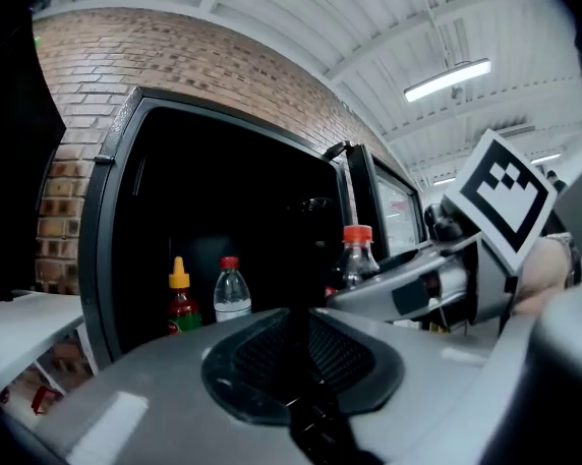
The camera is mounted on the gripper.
spatial distance the sauce bottle seen at (x=181, y=303) to pixel (x=341, y=176) = 36 centimetres
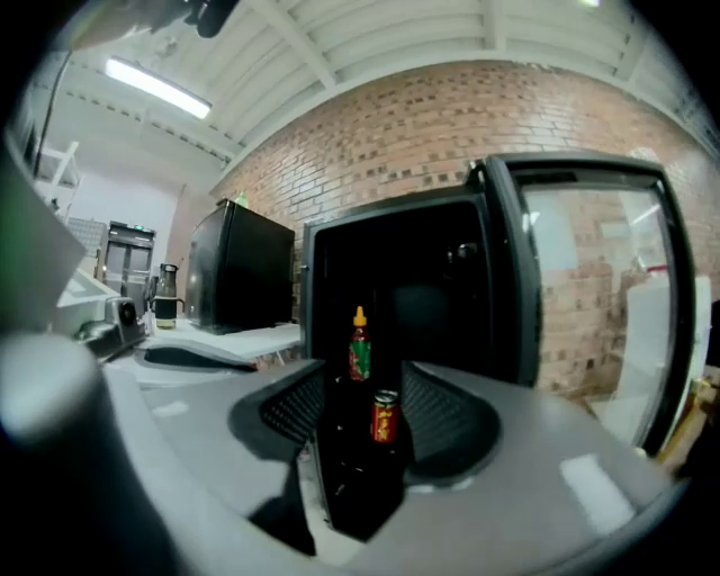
spatial distance pixel (x=281, y=177) to the sauce bottle seen at (x=360, y=348) = 127 centimetres
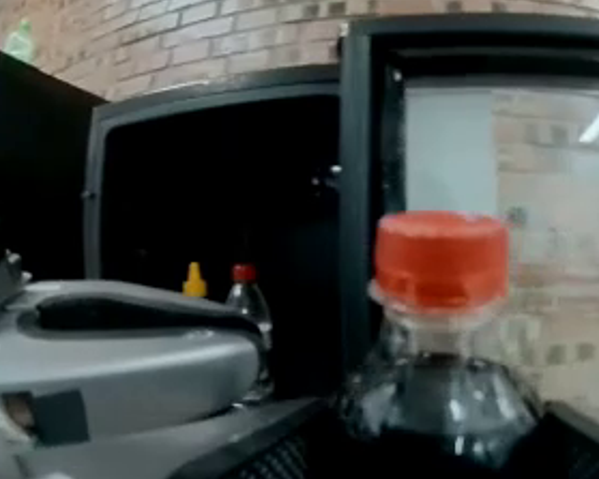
spatial distance pixel (x=368, y=398) to pixel (x=503, y=428) = 3 centimetres
